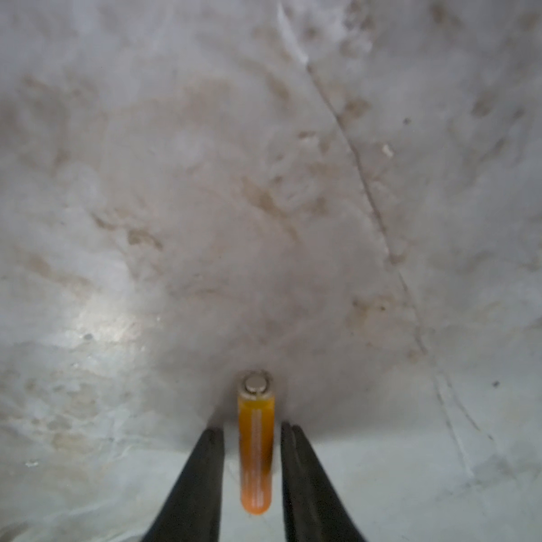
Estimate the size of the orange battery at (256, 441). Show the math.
Physical span ≈ 4.4 cm
Edge pixels: (256, 371), (256, 514)
Span in the image = 514 - 371 = 143 px
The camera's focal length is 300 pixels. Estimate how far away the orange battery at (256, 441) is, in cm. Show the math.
Distance from the camera = focal length * physical span / span in the image = 300 * 4.4 / 143 = 9.2 cm
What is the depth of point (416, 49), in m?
0.065
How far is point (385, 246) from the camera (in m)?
0.079
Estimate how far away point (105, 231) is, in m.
0.071
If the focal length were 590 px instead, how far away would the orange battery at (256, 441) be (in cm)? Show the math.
Distance from the camera = focal length * physical span / span in the image = 590 * 4.4 / 143 = 18.2 cm
